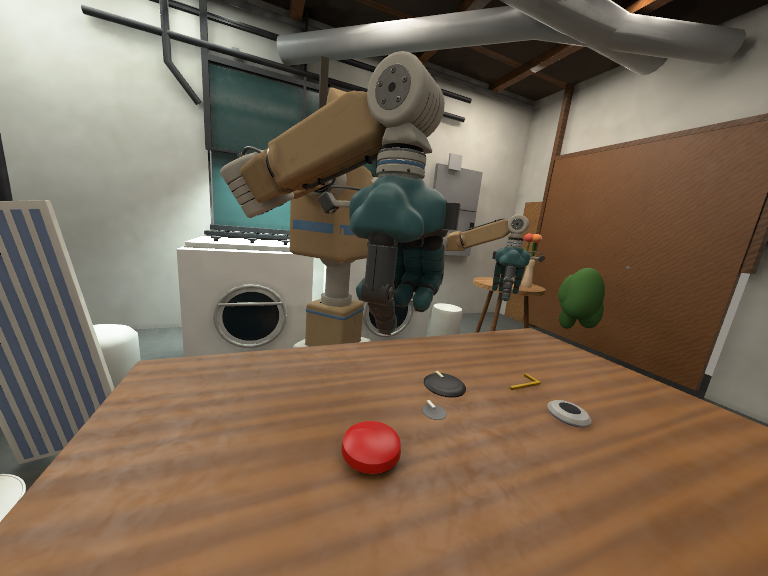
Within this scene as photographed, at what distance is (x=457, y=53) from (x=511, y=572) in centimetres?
394.6

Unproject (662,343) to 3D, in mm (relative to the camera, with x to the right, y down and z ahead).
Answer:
(2560, 510, 2577)

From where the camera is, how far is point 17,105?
2.101 m

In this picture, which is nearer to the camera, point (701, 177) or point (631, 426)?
point (631, 426)

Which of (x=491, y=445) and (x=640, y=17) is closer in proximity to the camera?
(x=491, y=445)

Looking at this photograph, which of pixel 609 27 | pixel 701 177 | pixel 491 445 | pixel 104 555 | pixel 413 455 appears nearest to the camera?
pixel 104 555

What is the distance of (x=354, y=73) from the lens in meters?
2.928

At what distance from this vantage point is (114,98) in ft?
7.514

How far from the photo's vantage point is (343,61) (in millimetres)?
2848

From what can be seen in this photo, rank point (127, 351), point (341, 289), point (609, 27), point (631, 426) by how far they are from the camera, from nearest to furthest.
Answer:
point (631, 426) → point (341, 289) → point (127, 351) → point (609, 27)

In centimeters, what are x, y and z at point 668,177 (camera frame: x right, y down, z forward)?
(257.3, -99.9, 253.6)

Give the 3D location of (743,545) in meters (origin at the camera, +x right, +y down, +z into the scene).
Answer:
(0.462, 0.331, 0.360)

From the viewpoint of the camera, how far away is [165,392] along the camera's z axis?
0.555 meters

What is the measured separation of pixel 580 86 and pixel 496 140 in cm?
101.4

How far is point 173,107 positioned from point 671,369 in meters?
4.985

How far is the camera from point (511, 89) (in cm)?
362.1

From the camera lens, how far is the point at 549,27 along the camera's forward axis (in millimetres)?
2134

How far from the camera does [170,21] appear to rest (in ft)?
7.585

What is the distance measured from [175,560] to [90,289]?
10.784ft

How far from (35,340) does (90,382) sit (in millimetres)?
261

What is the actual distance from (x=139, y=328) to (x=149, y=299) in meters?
0.306

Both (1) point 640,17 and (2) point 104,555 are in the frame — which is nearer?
(2) point 104,555

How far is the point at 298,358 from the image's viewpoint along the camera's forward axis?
2.421 feet
